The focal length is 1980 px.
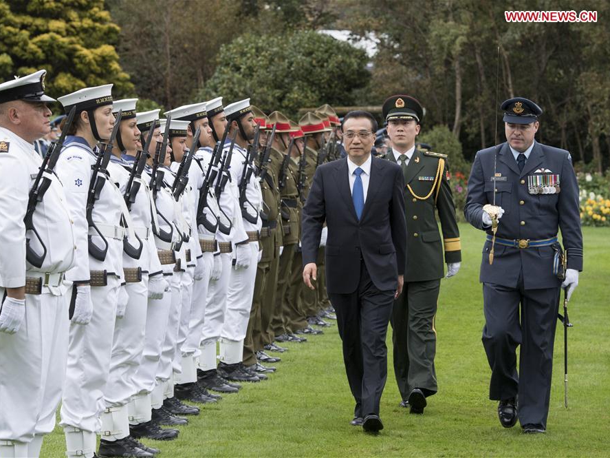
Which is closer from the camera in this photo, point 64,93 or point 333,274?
point 333,274

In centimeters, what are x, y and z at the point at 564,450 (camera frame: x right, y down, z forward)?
(190, 162, 1448)

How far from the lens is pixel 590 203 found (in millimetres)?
59741

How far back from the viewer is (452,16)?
73.7m

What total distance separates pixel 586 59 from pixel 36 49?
69.5ft

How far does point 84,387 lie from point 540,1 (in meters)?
56.4

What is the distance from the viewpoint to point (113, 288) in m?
12.8

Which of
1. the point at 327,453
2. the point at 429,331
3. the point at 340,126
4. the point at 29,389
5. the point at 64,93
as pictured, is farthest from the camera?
the point at 64,93

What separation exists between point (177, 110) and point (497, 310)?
3.89m

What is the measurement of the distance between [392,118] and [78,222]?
5.92 meters

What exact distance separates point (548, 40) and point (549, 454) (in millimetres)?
63368

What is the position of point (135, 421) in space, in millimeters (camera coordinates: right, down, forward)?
(-1263, 1432, 14776)

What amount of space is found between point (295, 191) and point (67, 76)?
133ft

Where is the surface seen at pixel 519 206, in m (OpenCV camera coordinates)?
(1.70, -0.17, 15.71)

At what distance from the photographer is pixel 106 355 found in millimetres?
12707

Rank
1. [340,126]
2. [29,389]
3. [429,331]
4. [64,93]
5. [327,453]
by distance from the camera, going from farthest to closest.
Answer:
[64,93]
[340,126]
[429,331]
[327,453]
[29,389]

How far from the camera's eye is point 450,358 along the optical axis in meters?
22.5

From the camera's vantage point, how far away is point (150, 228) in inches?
565

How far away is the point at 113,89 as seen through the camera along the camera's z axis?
66891mm

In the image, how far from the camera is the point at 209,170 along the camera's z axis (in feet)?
59.1

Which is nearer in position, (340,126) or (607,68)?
(340,126)

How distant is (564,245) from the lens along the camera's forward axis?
51.3 ft

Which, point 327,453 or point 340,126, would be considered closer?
point 327,453
